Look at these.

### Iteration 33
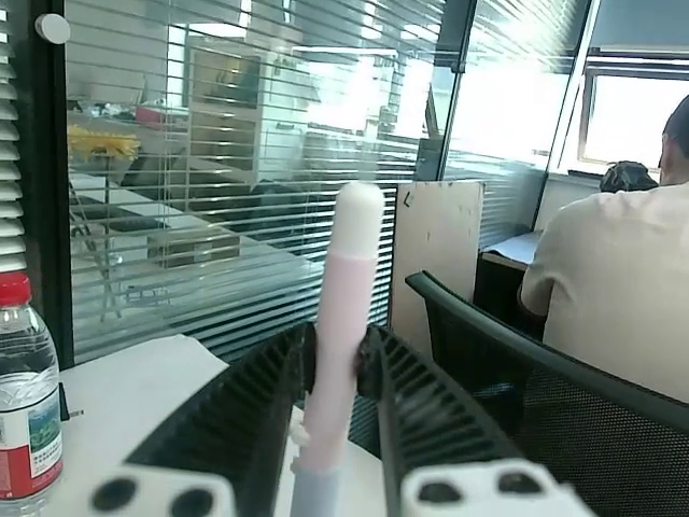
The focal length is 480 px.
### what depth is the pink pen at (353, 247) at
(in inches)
5.0 inches

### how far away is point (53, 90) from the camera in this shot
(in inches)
21.9 inches

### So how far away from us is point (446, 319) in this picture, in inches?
25.2 inches

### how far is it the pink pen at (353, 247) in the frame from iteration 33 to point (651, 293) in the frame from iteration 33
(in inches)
26.8 inches


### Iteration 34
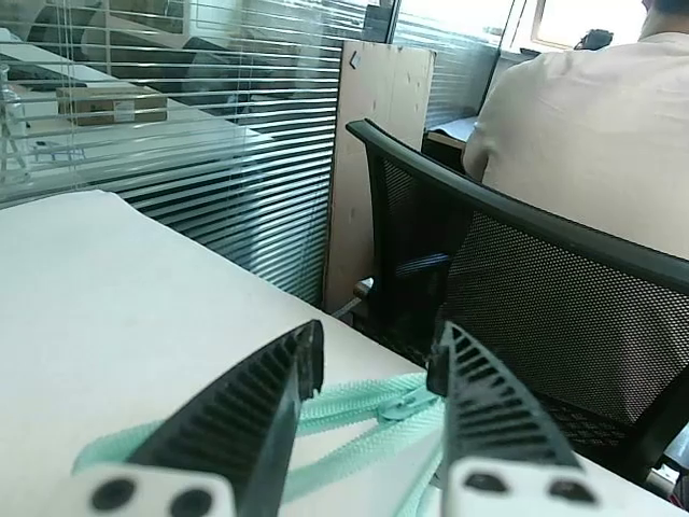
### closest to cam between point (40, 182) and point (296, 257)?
Point (40, 182)

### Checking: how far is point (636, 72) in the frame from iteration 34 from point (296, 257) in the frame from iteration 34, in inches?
33.9 inches

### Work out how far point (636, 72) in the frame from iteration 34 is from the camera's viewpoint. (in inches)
26.2 inches

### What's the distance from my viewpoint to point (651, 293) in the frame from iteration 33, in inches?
26.3 inches

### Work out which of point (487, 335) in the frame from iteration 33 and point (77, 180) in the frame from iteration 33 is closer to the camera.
Point (487, 335) in the frame from iteration 33

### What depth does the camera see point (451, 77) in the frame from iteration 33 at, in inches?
47.9 inches

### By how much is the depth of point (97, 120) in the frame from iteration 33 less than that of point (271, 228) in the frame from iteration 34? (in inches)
20.0 inches

